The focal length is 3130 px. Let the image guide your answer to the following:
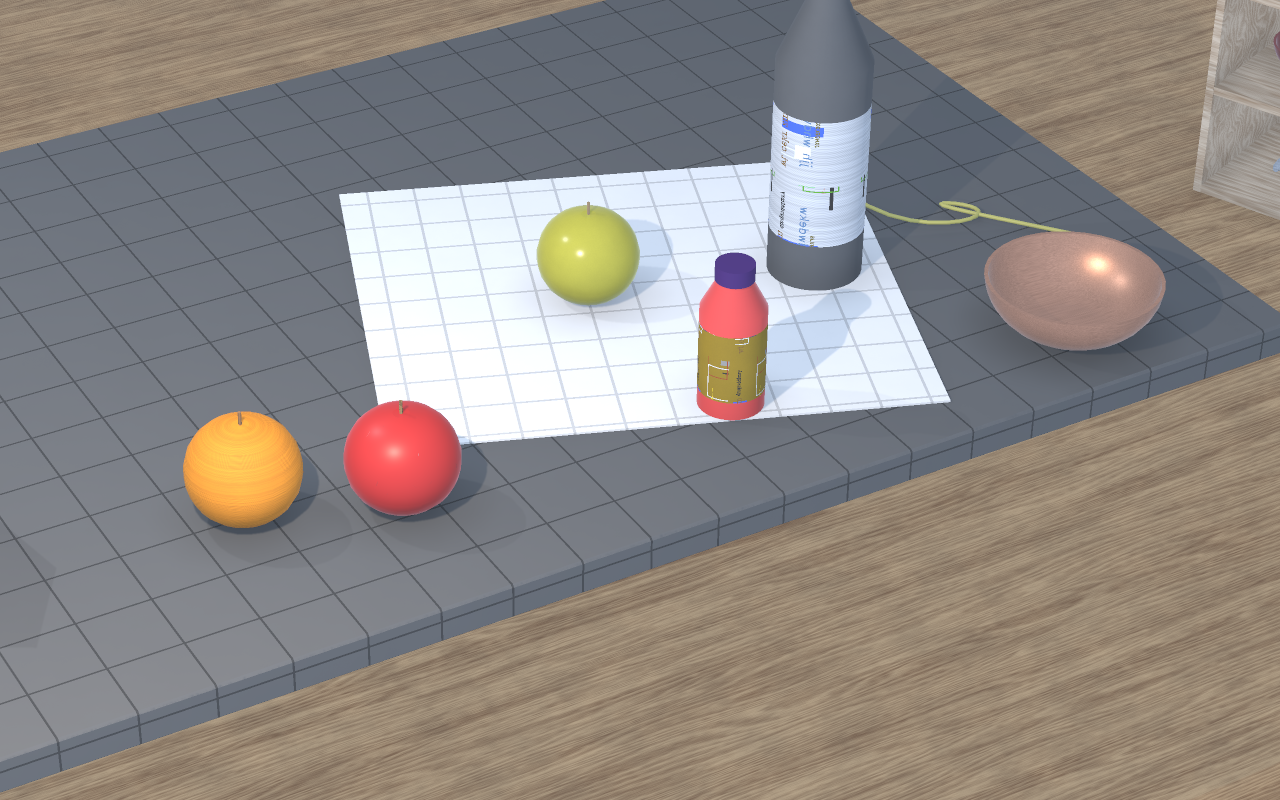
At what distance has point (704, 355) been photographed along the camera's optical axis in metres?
2.295

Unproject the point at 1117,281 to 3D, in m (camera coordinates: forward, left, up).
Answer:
(2.451, -0.374, 0.093)

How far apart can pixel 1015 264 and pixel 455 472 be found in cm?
52.3

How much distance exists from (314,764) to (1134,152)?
158.6 cm

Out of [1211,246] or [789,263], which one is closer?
[789,263]

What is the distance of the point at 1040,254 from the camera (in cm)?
246.3

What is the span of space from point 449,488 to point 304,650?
0.176 m

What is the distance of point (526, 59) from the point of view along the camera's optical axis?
9.148 ft

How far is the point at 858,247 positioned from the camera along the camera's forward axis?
2.467 meters

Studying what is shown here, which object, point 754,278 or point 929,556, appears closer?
point 754,278

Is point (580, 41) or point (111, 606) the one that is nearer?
point (111, 606)

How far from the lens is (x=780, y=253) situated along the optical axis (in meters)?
2.463

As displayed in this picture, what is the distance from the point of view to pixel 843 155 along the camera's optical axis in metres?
2.402

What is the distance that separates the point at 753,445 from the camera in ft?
7.513

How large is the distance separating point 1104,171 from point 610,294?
179.3 centimetres

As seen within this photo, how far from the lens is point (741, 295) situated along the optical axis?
2.265 metres

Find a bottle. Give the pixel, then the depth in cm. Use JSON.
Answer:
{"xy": [732, 341], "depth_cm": 227.5}

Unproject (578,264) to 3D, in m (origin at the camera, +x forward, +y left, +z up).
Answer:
(2.397, 0.047, 0.104)
